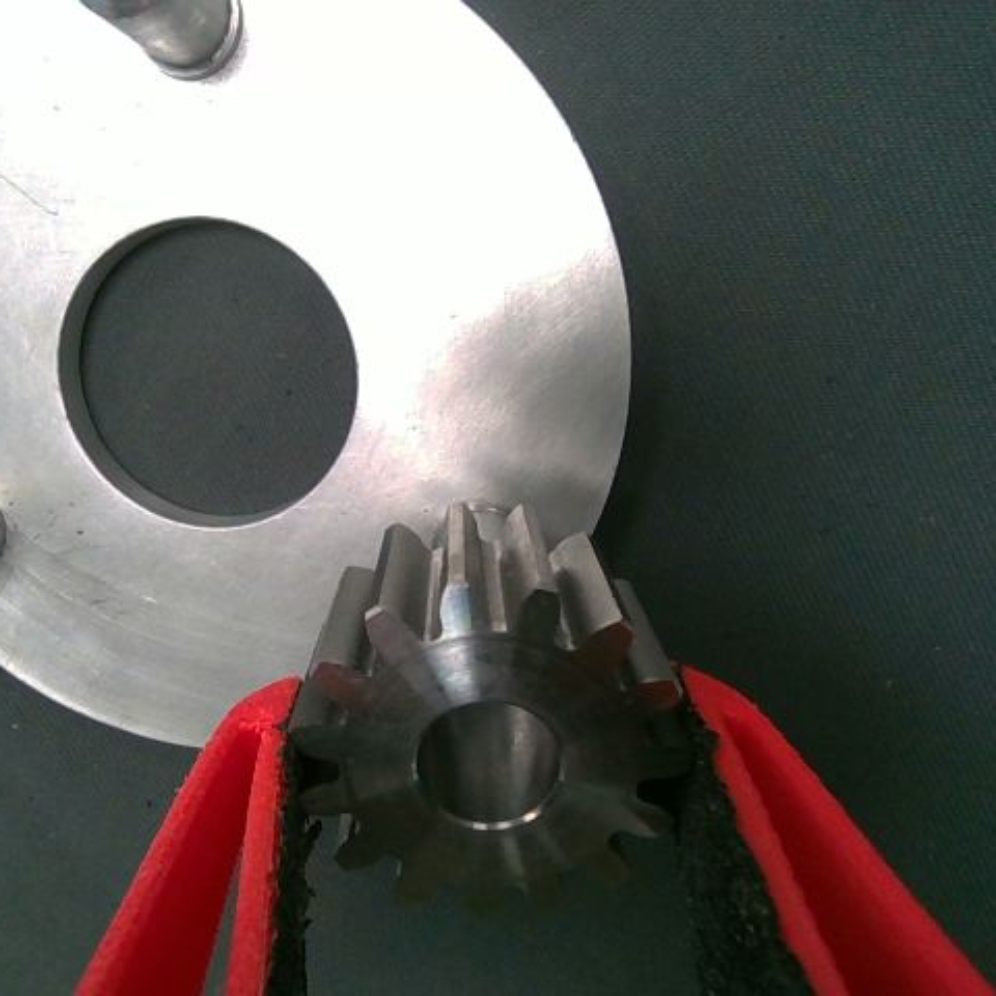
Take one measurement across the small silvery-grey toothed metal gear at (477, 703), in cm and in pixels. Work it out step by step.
Real span ≈ 3.9 cm
Edge pixels: (294, 716), (681, 689)
Span in the image = sqrt((681 - 294)^2 + (716 - 689)^2) = 388 px
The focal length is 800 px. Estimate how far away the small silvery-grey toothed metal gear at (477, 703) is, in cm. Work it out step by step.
Depth = focal length * real span / span in the image = 800 * 3.9 / 388 = 8.0 cm
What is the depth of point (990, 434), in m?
0.127
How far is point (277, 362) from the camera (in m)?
0.132
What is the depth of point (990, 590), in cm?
13.3
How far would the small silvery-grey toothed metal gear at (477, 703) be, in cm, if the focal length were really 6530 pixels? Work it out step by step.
Depth = focal length * real span / span in the image = 6530 * 3.9 / 388 = 65.6 cm
